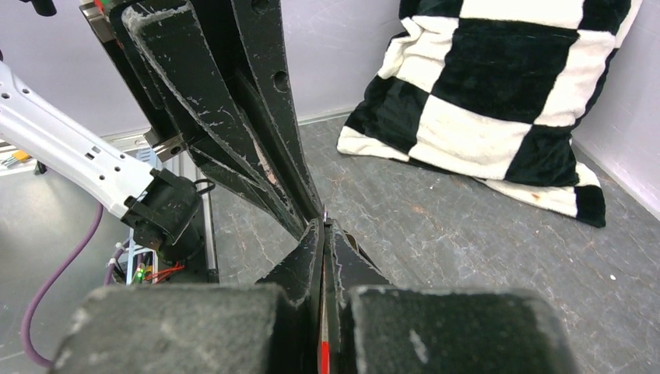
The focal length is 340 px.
- What's the distance to the black-and-white checked cushion at (x=497, y=93) from the camera position? Give it in centimeters. Answer in JSON.
- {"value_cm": 49.2}
- I want to know how far the surface at (x=51, y=320) is from the camera. Give it in centimeters. Answer in JSON.
- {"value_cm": 44.9}
- The surface at (x=138, y=83) and the surface at (x=215, y=266): how much farther off is the second one? Give it in centimeters. Answer in JSON.
- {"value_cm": 35.7}
- The surface at (x=75, y=132) vs the surface at (x=477, y=259), which is nearer the lens? Answer in JSON.
- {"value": "surface at (x=75, y=132)"}
- Quick one: depth of the surface at (x=437, y=231)? Give it in centimeters. Answer in JSON.
- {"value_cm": 53.6}
- Is the gap between the camera and the surface at (x=646, y=207) smaller than 80 centimeters? Answer in JSON.
- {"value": true}
- Not the pixel distance, the real one: how far is the surface at (x=215, y=266) from the black-and-white checked cushion at (x=497, y=93)? Give it in centimeters. Answer in JSON.
- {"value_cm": 48.9}
- I'm wondering how far the surface at (x=138, y=83) is from the surface at (x=477, y=259). Give it in centimeters. Answer in JSON.
- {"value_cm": 49.5}
